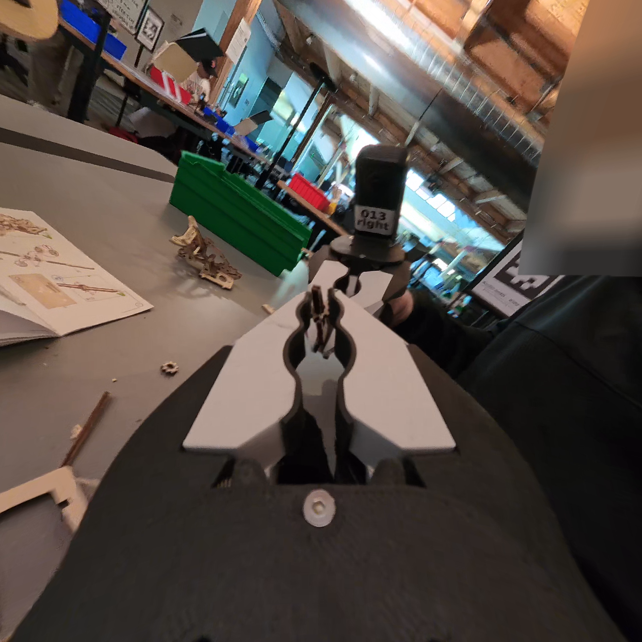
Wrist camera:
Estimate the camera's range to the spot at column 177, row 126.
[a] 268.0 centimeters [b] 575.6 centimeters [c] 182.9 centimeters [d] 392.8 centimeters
a
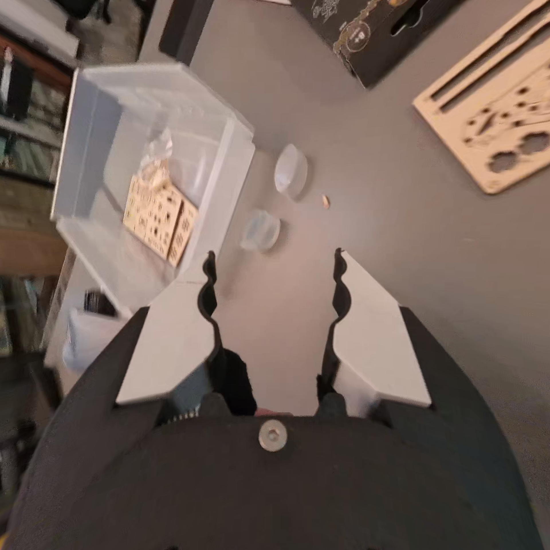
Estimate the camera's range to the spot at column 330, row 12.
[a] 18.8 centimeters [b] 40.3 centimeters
a
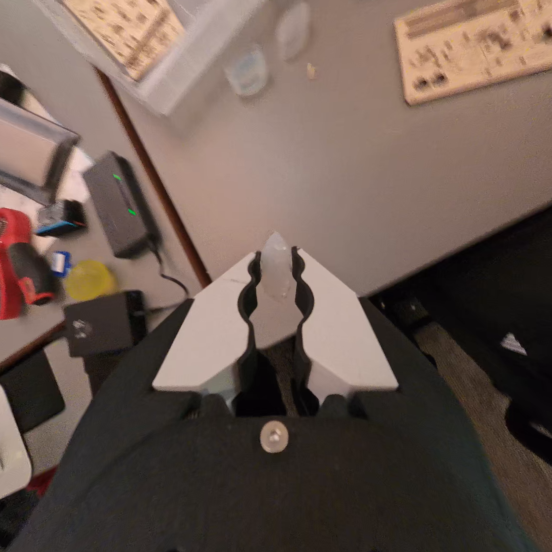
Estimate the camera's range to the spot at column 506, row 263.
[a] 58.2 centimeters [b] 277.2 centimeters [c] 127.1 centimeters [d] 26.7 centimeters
d
